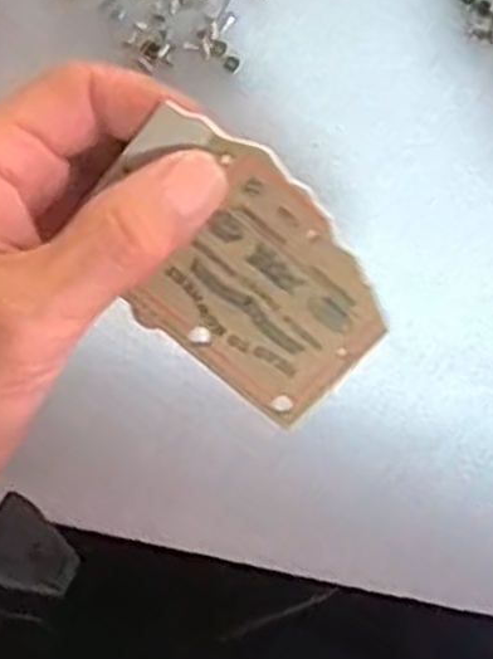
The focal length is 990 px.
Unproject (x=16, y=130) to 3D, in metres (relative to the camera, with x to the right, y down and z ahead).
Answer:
(-0.057, -0.049, 0.241)

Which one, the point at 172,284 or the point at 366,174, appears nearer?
the point at 172,284

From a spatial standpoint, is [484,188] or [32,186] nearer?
[32,186]

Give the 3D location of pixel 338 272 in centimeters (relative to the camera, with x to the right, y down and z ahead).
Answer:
(2.4, -1.5, 26.0)

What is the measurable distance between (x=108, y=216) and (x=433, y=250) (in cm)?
13.7

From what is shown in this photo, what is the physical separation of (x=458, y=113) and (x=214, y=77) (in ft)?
0.28

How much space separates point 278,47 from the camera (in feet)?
1.10

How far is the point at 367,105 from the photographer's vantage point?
333 millimetres

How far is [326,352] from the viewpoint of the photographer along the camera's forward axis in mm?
269

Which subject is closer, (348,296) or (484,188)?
(348,296)

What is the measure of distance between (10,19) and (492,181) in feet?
0.58

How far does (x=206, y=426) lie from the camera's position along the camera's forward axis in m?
0.33

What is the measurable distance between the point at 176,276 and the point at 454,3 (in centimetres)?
14.9

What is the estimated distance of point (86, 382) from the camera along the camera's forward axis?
0.33m

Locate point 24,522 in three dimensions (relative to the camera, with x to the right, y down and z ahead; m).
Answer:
(-0.066, 0.057, 0.298)

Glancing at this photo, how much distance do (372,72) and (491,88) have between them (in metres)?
0.04

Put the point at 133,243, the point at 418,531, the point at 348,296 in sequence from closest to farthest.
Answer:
the point at 133,243
the point at 348,296
the point at 418,531

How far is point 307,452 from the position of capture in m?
0.33

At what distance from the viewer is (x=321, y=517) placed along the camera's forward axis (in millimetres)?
327

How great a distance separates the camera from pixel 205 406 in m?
0.33

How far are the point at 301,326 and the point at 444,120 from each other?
0.11m

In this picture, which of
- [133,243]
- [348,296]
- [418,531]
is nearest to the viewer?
[133,243]

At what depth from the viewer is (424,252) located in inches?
13.05
